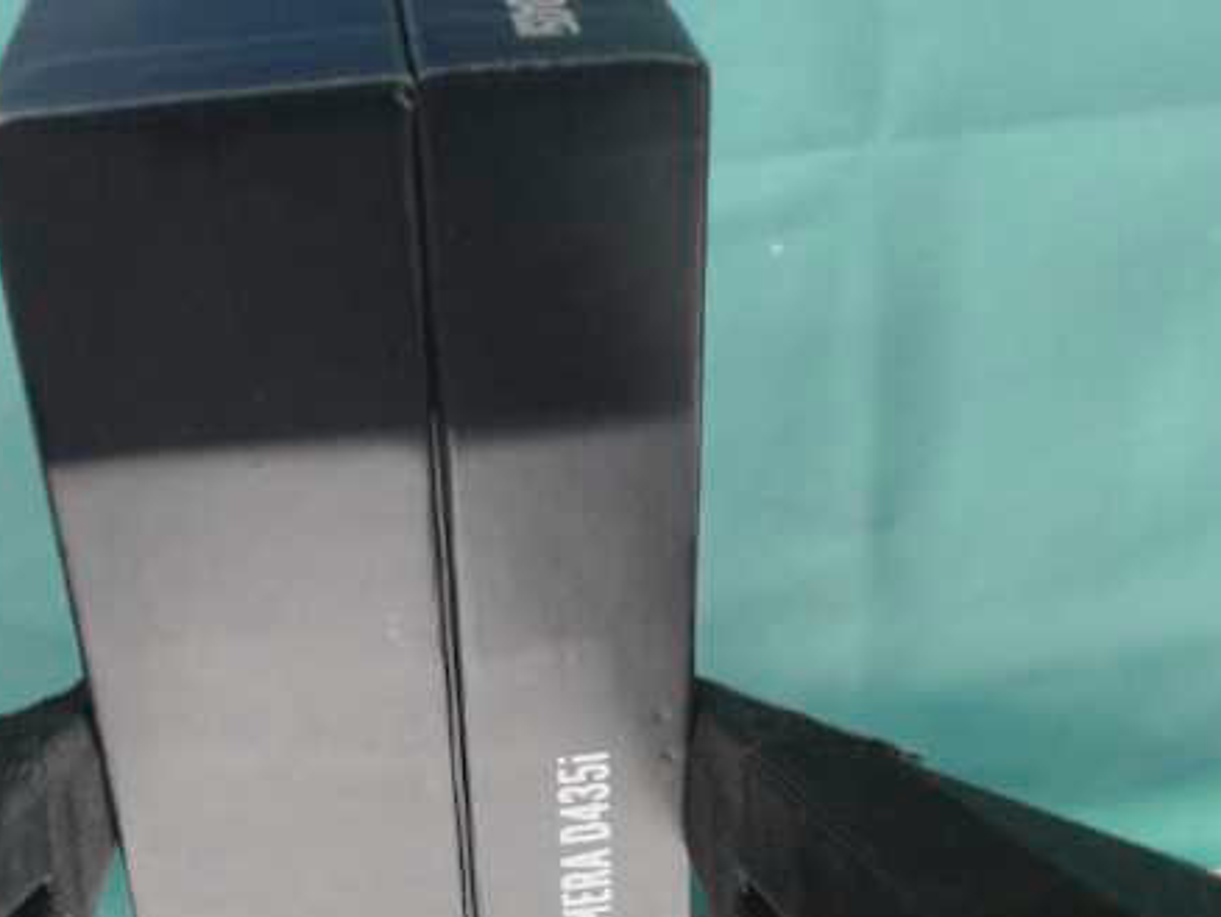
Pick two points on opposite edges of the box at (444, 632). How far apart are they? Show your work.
Physical size ~ 5.1 cm
Endpoints: (79, 632), (692, 632)
Size in the image = 692 - 79 = 613 px
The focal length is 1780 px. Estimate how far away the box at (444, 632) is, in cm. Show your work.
Distance from the camera = focal length * physical size / size in the image = 1780 * 5.1 / 613 = 14.8 cm
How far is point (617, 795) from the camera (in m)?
0.158
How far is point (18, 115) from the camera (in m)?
0.123
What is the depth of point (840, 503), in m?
0.491
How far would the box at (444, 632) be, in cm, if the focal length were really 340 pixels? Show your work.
Distance from the camera = focal length * physical size / size in the image = 340 * 5.1 / 613 = 2.8 cm
